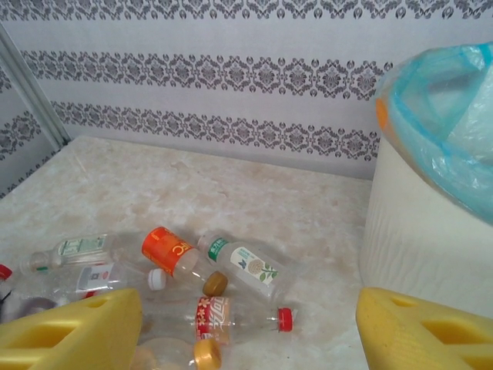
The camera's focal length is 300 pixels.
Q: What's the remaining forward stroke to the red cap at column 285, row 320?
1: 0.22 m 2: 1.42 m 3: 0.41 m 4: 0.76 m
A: 1
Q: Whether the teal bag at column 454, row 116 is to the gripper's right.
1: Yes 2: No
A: 1
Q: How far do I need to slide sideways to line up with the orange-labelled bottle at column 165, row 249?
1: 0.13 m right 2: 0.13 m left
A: 2
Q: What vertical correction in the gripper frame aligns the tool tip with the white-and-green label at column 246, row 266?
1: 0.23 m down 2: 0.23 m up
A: 1
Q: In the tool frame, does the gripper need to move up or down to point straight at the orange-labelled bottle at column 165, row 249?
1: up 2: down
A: 2
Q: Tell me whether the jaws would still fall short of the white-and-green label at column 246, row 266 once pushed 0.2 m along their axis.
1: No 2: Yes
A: 2
